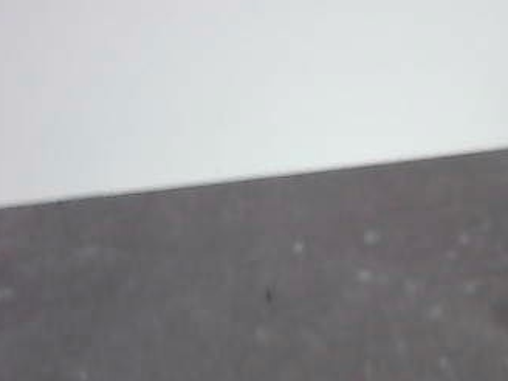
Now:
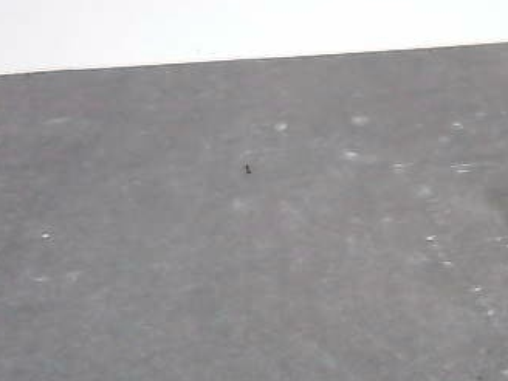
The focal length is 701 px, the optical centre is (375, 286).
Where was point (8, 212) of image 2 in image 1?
[47, 351]
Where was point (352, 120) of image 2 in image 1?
[364, 238]
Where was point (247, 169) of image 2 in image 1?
[268, 296]
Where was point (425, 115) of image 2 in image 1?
[433, 230]
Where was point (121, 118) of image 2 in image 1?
[149, 245]
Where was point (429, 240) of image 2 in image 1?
[442, 366]
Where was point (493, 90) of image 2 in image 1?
[496, 201]
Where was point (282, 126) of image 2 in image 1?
[299, 247]
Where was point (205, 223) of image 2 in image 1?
[231, 355]
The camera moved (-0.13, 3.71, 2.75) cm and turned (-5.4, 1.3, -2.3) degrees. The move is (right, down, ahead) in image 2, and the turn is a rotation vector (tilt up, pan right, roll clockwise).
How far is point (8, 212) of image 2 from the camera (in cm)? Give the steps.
Match in image 1: (47, 351)
Lens distortion: small
Without the rotation = (47, 351) rotated by (5.4, -1.3, 2.3) degrees = (28, 271)
Shift in y = 271 - 212 = 59 px
Pixels from centre = 271 - 286 = -15 px
Depth = (focal length · move down - pixels from centre · move ahead) / shift = (701 · 3.71 - (-15) · 2.75) / 59 = (2600.71 - (-41.25)) / 59 = 2641.96 / 59 = 44.8 cm
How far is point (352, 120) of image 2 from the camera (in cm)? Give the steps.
Match in image 1: (364, 238)
Lens distortion: small
Without the rotation = (364, 238) rotated by (5.4, -1.3, 2.3) degrees = (351, 170)
Shift in y = 170 - 120 = 50 px
Pixels from centre = 170 - 286 = -116 px
Depth = (focal length · move down - pixels from centre · move ahead) / shift = (701 · 3.71 - (-116) · 2.75) / 50 = (2600.71 - (-319)) / 50 = 2919.71 / 50 = 58.4 cm
